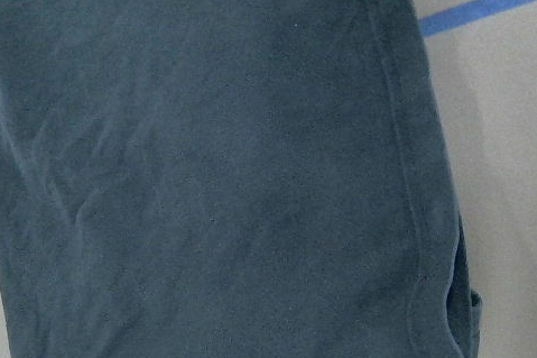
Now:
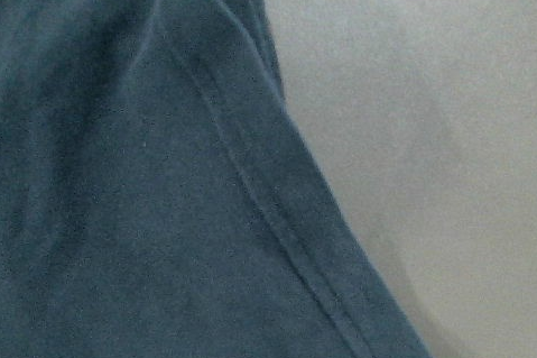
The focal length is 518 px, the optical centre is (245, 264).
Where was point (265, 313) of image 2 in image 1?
out of view
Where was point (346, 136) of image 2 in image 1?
out of view
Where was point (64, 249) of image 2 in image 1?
out of view
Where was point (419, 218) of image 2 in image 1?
out of view
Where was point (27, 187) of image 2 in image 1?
[289, 357]
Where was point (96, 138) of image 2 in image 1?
[342, 349]
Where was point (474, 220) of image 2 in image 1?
out of view
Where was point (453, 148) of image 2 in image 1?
out of view
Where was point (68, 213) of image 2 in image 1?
out of view
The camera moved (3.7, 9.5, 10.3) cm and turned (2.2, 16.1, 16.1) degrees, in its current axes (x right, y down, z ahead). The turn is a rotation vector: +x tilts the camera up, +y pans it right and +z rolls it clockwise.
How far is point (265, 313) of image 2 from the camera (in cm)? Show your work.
Match in image 1: out of view, so can't triangulate
Depth ≈ 17.3 cm
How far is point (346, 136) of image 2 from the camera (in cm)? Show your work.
Match in image 1: out of view, so can't triangulate
Depth ≈ 17.2 cm
